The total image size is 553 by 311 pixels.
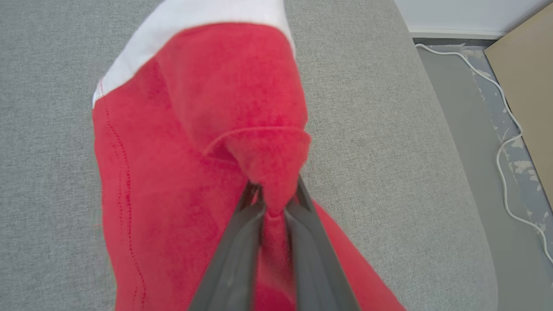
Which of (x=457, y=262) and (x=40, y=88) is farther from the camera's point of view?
(x=457, y=262)

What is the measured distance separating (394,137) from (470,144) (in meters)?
0.674

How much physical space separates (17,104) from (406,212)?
32.4 cm

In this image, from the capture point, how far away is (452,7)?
575mm

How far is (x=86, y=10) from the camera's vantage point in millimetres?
216

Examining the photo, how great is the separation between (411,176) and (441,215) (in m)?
0.047

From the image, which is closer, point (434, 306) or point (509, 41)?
point (434, 306)

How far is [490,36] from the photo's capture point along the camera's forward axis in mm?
703

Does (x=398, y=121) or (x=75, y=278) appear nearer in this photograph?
(x=75, y=278)

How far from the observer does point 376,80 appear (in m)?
0.255

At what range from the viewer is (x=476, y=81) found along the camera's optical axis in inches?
30.63

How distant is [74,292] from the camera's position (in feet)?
0.526

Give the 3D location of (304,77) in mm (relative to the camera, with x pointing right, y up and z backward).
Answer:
(27, 74, -232)

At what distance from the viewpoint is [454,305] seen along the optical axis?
212mm

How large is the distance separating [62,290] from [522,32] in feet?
3.576

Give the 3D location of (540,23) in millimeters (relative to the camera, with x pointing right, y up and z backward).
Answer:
(729, 365, -617)

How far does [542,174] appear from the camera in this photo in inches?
29.00
